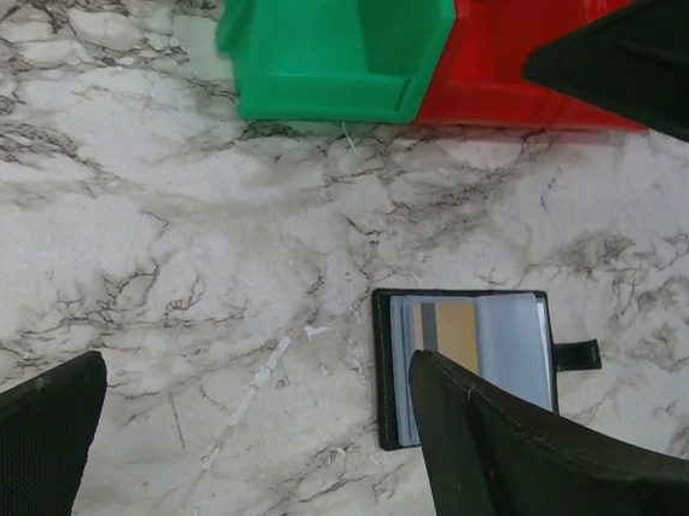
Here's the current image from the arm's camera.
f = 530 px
[request] Which way is the red plastic bin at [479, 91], left or right of the gripper jaws?
[reply] right
[request] Tool tip moves 200 millimetres along its heading. Still short of the red plastic bin afterwards? (Y/N)
[reply] Y
